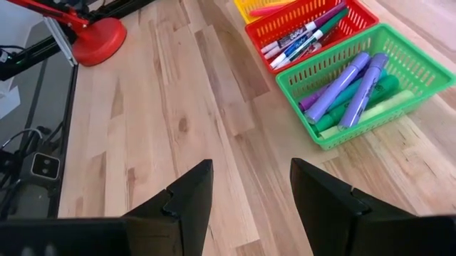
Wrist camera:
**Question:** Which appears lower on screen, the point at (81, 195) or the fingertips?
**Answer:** the point at (81, 195)

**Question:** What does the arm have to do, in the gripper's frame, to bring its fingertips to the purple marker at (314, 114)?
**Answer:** 8.9 centimetres right, 2.7 centimetres down, 17.3 centimetres forward

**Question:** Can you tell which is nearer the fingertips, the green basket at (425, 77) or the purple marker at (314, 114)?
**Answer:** the purple marker

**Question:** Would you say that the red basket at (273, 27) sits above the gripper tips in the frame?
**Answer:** yes

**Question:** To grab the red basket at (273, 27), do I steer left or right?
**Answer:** right

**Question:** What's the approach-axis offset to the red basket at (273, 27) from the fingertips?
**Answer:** 31.2 centimetres

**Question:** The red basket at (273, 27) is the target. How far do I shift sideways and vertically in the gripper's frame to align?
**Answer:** 5.6 centimetres right, 7.7 centimetres up

